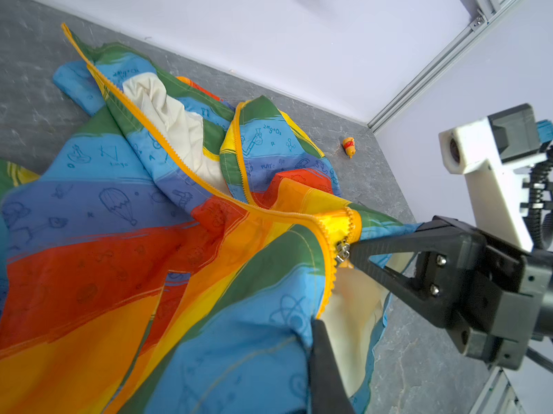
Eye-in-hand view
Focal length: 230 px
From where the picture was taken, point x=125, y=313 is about 22.8 centimetres away.
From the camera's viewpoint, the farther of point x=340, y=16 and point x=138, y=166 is point x=340, y=16.
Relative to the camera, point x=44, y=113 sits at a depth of 29.4 centimetres.
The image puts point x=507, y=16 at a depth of 51.4 centimetres.
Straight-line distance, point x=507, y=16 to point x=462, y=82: 15.2 centimetres.
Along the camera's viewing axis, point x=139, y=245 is 25.7 centimetres out.
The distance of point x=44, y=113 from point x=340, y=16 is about 52.2 centimetres.
